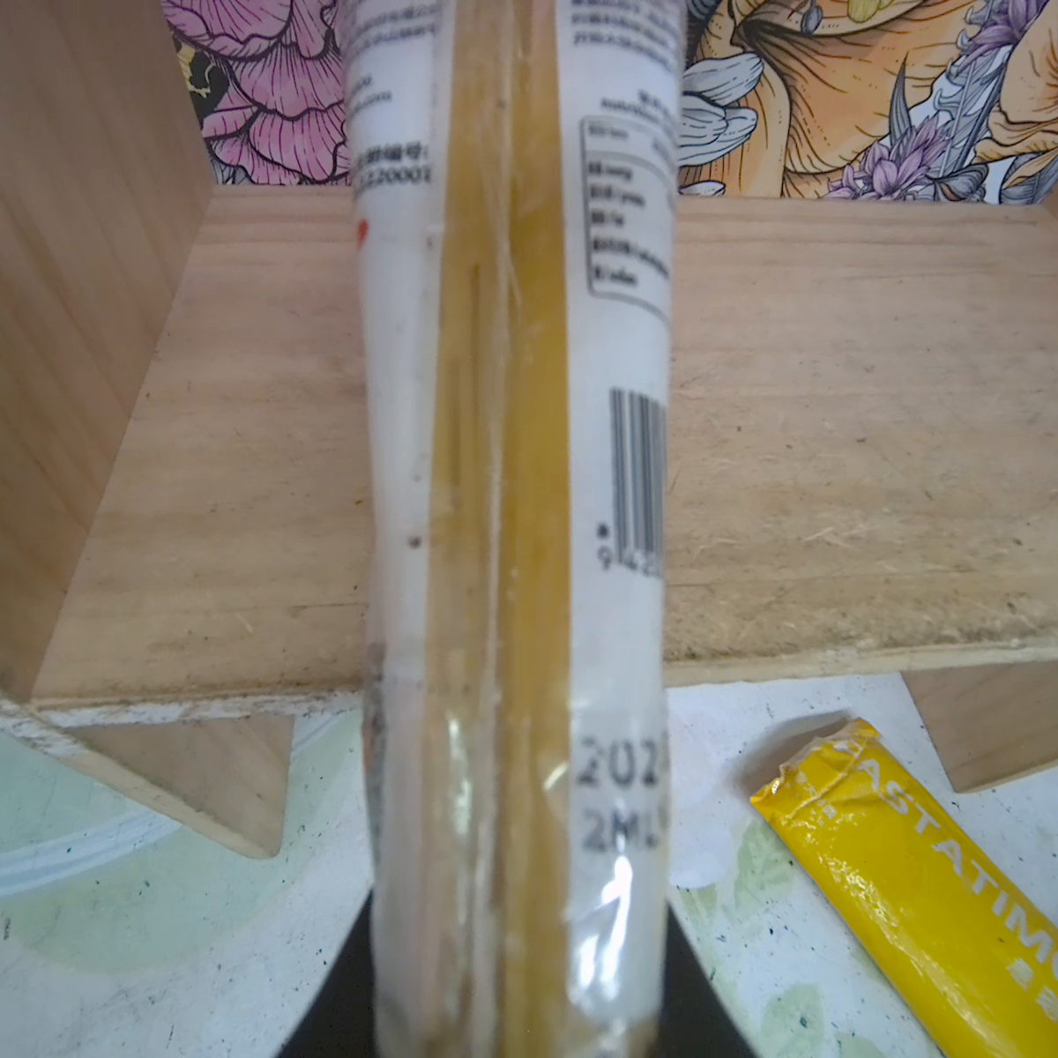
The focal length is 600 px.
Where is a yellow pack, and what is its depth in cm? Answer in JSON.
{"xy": [1003, 994], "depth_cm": 26.3}
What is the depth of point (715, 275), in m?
0.228
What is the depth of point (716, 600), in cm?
15.0
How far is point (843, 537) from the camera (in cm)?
16.3
